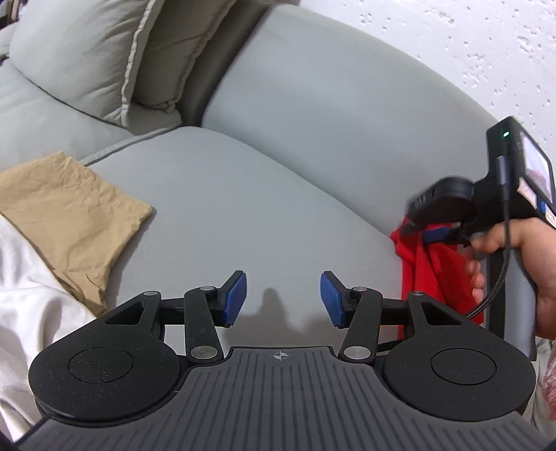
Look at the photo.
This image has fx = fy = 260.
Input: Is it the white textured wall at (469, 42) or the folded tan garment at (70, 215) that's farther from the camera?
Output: It's the white textured wall.
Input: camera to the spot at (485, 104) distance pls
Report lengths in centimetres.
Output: Approximately 35.4 cm.
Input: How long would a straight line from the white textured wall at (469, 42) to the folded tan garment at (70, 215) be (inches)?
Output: Just about 25.7 in.
